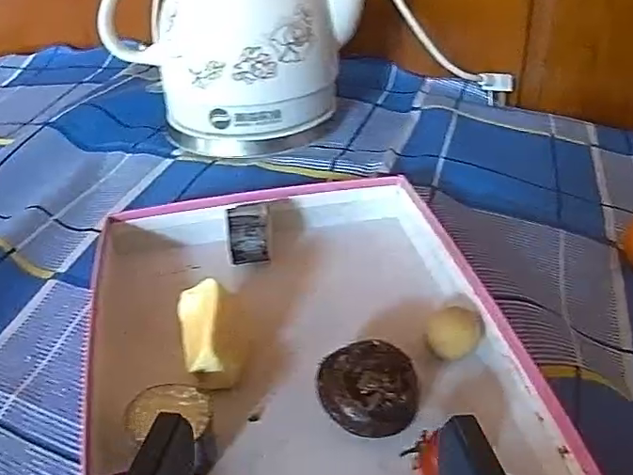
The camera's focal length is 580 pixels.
(1) Looking from the bottom of the picture upward, is the white kettle seen later than the dark brown wrinkled fruit at (367, 384)?
Solution: yes
(2) Which piece, left or right, would the dark brown wrinkled fruit at (367, 384) land in if the picture were sliced top to bottom at a point between the white kettle and the dark brown wrinkled fruit at (367, 384)?
Solution: right
(3) In a top-to-bottom list of what's in the photo, would the dark brown wrinkled fruit at (367, 384) be placed after the white kettle?
Solution: yes
(4) Split the photo with one vertical cut so the dark brown wrinkled fruit at (367, 384) and the white kettle land in different parts: is the dark brown wrinkled fruit at (367, 384) in the left or right part?
Solution: right
(5) With only the camera's flash as light, would the dark brown wrinkled fruit at (367, 384) receive more flash light than the white kettle?
Solution: yes
